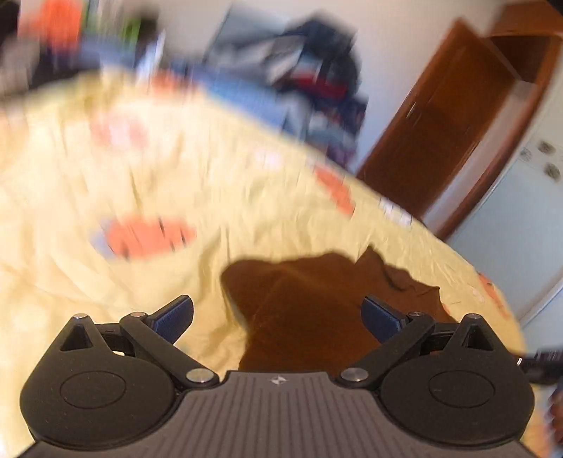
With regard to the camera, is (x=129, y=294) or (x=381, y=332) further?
(x=129, y=294)

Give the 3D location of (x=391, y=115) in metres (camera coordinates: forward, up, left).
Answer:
(1.959, 1.076, -1.009)

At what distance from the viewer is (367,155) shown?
7.063 feet

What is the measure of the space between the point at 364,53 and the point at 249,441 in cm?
237.9

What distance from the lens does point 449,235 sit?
132.6 cm

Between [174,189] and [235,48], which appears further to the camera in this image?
[235,48]

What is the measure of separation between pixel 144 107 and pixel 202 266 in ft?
1.08

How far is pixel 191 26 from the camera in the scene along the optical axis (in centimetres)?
171.5

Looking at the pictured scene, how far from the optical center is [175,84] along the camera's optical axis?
51.0 centimetres

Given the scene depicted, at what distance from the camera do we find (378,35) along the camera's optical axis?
156.9 centimetres

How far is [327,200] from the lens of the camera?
42.7 cm

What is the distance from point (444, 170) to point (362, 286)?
247.0 cm

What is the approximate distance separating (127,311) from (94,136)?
0.804 ft

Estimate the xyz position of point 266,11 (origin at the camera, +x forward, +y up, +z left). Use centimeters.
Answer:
(157.9, 187.7, 7.7)

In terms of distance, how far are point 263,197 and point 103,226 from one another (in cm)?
20.1

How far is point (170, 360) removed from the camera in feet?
0.22

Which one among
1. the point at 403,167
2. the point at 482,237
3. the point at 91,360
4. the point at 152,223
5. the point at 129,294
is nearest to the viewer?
the point at 91,360

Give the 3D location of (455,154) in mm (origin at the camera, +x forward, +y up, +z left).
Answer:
(2000, 807, -1723)

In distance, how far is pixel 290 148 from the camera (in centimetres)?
52.3

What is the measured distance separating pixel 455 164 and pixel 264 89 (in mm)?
1910

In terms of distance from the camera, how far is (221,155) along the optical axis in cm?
36.6

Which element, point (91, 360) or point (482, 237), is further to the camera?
point (482, 237)

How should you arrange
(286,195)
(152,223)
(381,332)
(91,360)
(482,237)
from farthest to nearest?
(482,237) → (286,195) → (152,223) → (381,332) → (91,360)
